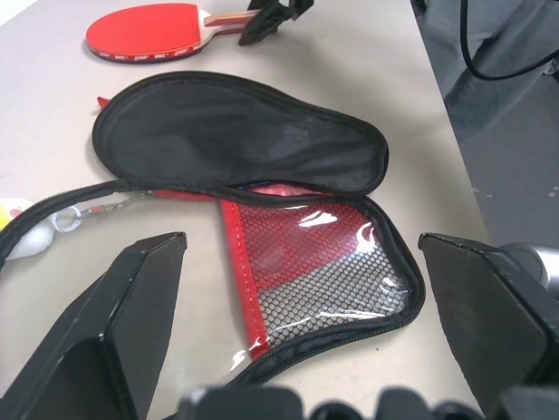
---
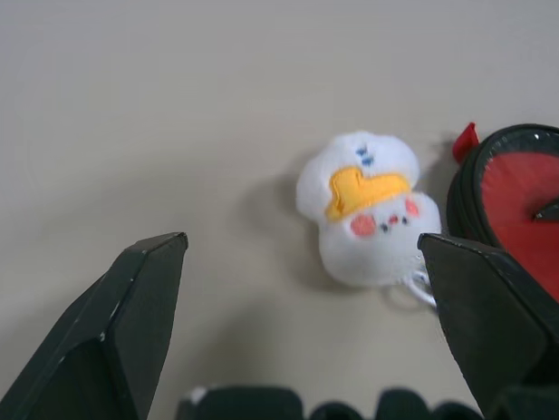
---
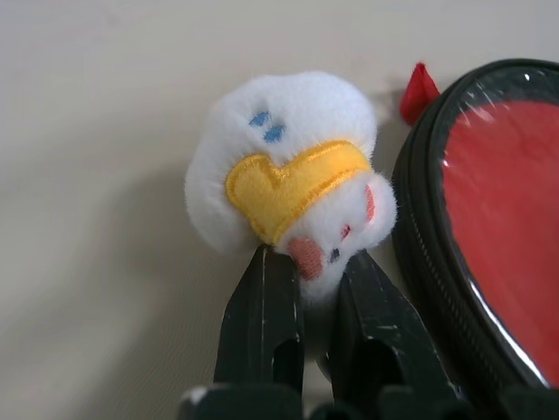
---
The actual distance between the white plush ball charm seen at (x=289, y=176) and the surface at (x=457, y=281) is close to 61mm.
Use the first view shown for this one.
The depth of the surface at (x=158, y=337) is 79mm.
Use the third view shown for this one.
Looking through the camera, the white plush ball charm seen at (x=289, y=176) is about 75mm away.
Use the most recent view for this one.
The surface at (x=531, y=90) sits 158mm from the camera.
